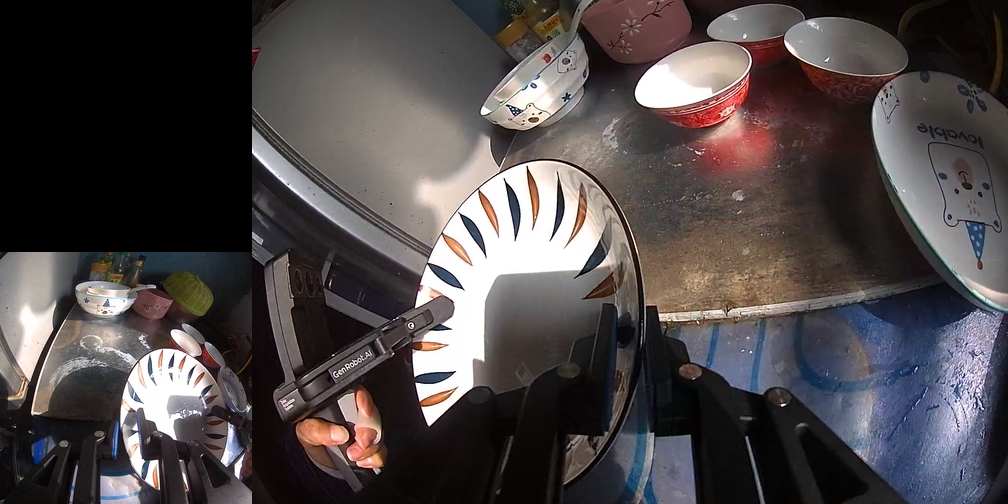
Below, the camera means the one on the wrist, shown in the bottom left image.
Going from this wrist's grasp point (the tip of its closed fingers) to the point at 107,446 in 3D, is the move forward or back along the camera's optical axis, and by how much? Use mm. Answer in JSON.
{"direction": "back", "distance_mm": 61}

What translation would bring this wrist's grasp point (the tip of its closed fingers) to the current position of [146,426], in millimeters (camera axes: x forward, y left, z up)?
(-43, -11, 1)

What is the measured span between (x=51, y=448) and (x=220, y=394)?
302 mm

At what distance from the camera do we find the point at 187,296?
33.1cm

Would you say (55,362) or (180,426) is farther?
(55,362)

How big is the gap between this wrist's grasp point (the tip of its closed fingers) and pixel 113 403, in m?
0.078

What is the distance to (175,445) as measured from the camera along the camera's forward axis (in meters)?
0.062

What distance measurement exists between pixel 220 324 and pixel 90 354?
64.9cm

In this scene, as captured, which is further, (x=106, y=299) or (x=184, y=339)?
(x=184, y=339)

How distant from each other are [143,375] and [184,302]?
419 millimetres

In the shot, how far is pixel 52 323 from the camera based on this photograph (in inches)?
12.20

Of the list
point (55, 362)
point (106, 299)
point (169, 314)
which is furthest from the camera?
point (169, 314)

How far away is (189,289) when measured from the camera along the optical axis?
1.005ft

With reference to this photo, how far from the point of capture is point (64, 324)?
28.4cm

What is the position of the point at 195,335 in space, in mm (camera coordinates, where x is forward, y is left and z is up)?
(395, -272, 172)

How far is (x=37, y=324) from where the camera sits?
21.7 centimetres

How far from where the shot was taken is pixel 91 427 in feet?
0.573

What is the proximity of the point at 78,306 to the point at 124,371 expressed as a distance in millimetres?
324

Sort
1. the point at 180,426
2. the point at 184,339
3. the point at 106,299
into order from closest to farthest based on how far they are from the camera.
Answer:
the point at 180,426 → the point at 106,299 → the point at 184,339

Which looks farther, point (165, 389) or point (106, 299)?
point (106, 299)

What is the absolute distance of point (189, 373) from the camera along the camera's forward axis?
182mm

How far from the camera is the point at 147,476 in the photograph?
0.083 metres

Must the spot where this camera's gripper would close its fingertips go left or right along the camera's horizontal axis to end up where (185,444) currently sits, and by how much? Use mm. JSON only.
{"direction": "right", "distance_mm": 37}

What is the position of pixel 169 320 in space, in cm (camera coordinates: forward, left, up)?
(47.1, -19.2, 26.1)

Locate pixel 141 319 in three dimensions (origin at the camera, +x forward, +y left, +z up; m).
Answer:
(0.397, -0.054, 0.214)

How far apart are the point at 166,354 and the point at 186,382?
0.059m

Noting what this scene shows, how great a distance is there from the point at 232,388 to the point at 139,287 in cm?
50.1
